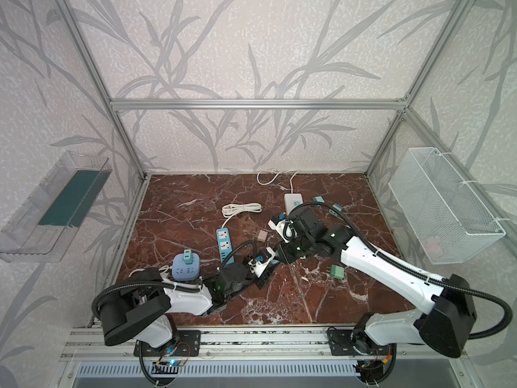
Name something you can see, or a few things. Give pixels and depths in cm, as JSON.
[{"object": "white cable of long strip", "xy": [296, 171], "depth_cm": 125.6}]
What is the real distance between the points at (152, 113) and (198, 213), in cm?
47.9
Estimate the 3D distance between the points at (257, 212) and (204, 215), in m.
0.242
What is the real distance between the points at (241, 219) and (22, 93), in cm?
81.3
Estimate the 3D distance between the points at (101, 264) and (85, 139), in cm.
48.7
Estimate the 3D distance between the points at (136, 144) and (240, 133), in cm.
50.9
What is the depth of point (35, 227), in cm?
65.0
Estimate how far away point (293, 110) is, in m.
1.026
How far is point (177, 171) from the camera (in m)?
1.291
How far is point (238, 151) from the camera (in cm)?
119.1
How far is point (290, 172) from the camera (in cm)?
126.9
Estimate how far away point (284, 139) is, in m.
1.142
